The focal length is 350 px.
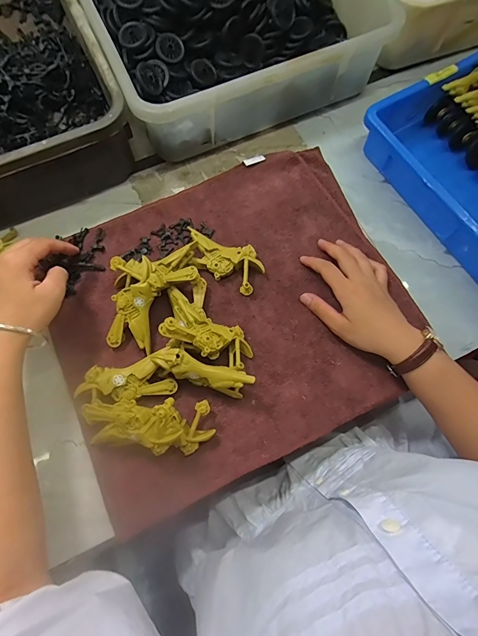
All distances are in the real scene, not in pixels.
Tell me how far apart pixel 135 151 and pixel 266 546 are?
479 millimetres

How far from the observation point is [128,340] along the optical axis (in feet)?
1.271

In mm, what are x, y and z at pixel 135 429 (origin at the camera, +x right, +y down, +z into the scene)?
(-97, 105, 326)

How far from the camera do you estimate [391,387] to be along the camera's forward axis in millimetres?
380

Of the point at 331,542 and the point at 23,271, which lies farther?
the point at 23,271

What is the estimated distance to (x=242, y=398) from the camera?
0.377 m

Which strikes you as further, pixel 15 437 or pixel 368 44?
pixel 368 44

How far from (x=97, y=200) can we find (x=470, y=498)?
1.606ft

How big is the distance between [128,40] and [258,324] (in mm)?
397

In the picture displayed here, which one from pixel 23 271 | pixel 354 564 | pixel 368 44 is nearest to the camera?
pixel 354 564

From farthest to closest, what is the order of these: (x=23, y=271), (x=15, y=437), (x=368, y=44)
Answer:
(x=368, y=44) → (x=23, y=271) → (x=15, y=437)

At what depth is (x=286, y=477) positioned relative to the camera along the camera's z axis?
0.416 meters

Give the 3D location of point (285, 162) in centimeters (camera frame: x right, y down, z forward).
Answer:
(6.2, -20.8, 46.3)

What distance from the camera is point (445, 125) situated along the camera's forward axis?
0.464 m

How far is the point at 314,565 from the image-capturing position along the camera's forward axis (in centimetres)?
21.4

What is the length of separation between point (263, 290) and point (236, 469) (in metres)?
0.200

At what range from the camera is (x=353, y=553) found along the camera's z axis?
21.4cm

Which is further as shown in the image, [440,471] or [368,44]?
[368,44]

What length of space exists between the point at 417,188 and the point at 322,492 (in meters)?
0.365

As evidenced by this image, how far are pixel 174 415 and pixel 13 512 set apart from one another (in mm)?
144

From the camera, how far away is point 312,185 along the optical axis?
455 millimetres

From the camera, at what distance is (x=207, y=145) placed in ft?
1.533

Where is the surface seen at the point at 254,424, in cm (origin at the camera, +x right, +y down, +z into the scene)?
(1.7, 11.4, 36.8)
